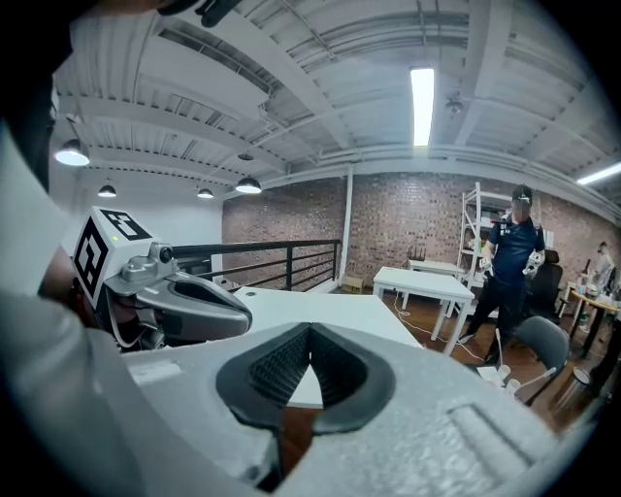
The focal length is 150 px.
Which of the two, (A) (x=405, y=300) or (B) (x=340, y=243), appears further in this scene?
(B) (x=340, y=243)

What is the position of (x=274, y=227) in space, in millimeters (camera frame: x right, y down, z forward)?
(-1017, -600, 3850)

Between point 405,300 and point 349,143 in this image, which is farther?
point 349,143

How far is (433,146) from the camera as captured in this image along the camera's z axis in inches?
60.05

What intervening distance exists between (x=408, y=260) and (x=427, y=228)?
0.67 meters

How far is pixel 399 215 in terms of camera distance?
7.732 feet

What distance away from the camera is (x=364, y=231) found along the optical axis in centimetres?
270.2

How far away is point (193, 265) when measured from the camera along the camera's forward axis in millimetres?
4441

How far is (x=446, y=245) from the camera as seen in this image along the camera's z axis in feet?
6.44

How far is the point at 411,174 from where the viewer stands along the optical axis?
2.15 metres

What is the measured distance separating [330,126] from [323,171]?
3.797ft

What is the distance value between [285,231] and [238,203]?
2409mm

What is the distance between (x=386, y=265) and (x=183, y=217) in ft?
18.93

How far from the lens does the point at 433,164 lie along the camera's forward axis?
1.91m

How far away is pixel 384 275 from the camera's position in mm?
1216

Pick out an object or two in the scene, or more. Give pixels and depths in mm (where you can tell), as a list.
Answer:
- person (509, 263)
- tabletop (330, 311): 625 mm

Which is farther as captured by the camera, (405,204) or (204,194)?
(204,194)

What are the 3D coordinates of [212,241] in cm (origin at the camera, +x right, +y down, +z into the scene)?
(-365.1, -32.4, 481.9)
